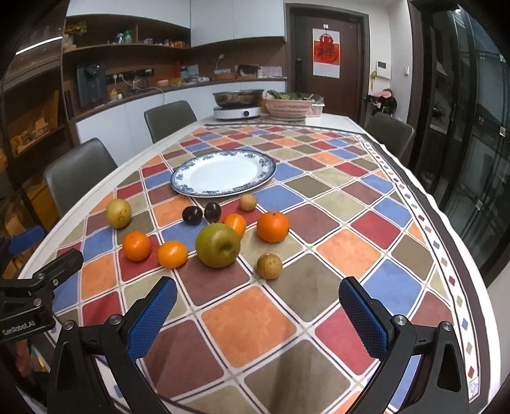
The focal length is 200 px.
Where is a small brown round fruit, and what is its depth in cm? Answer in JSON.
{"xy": [270, 266], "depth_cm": 19.0}
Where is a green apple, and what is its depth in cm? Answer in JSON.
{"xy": [216, 243], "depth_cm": 19.4}
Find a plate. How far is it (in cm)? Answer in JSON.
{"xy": [234, 171], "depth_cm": 39.9}
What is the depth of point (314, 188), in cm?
34.5
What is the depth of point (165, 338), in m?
0.147
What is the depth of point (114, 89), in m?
1.008
